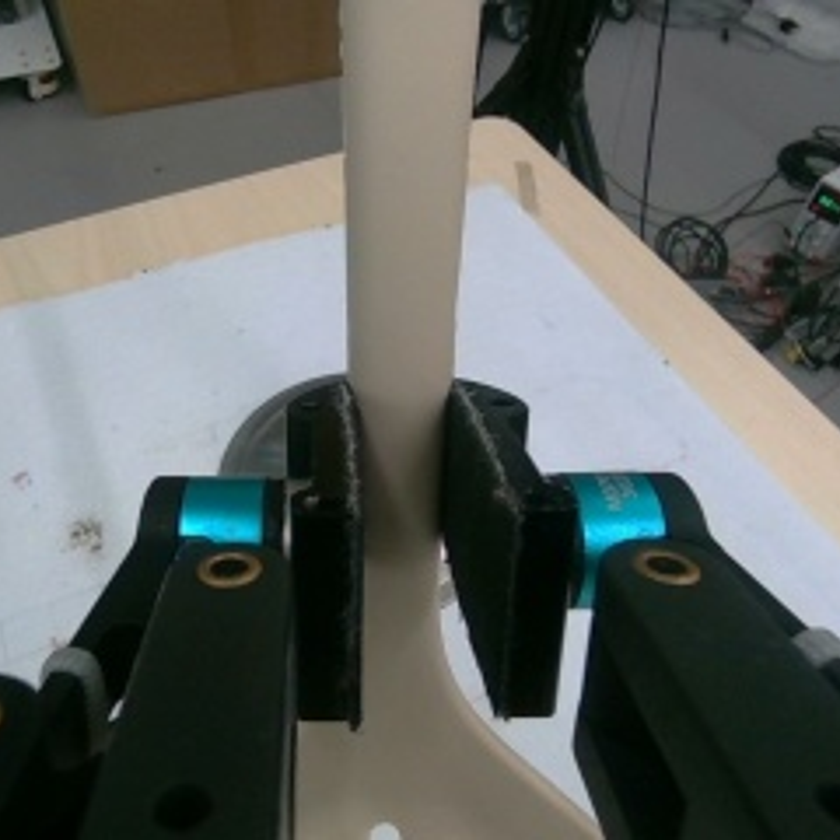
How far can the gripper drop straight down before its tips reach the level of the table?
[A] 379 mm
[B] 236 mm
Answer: B
